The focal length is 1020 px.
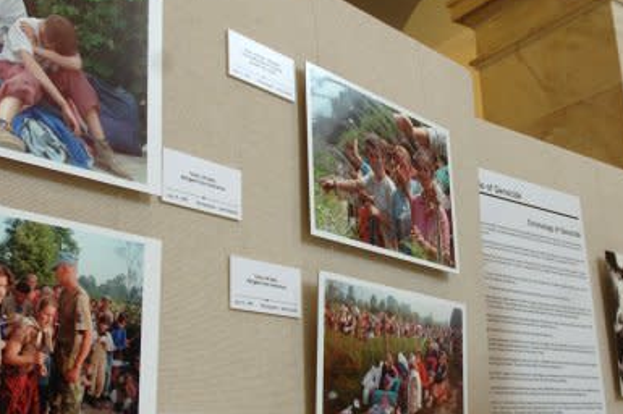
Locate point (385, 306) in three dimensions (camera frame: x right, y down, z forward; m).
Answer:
(0.19, 0.26, 2.63)

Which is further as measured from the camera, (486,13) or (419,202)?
(486,13)

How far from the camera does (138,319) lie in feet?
6.74

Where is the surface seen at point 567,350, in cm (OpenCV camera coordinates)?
(93, 52, 364)

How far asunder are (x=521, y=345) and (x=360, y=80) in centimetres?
118

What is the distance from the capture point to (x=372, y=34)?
116 inches

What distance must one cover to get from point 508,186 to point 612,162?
6.45 feet

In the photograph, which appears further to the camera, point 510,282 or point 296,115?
point 510,282

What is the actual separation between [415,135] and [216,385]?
1.06 meters

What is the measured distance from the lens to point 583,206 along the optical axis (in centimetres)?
400

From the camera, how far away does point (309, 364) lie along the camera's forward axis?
2.44m

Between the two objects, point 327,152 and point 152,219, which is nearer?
point 152,219

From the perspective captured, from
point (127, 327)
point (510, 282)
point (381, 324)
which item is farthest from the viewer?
point (510, 282)

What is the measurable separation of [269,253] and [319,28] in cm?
70

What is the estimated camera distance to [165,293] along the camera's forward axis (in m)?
2.15

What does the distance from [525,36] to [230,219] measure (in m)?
4.12

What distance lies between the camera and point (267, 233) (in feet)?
7.98

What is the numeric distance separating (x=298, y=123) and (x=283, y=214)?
26 centimetres

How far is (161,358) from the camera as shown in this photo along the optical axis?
211cm

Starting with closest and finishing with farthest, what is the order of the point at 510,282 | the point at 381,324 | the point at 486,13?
the point at 381,324 → the point at 510,282 → the point at 486,13

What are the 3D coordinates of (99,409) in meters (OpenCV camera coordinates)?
(-0.40, 0.38, 1.95)

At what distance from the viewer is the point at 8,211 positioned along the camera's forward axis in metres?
1.89

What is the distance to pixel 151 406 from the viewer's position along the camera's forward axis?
2033 millimetres
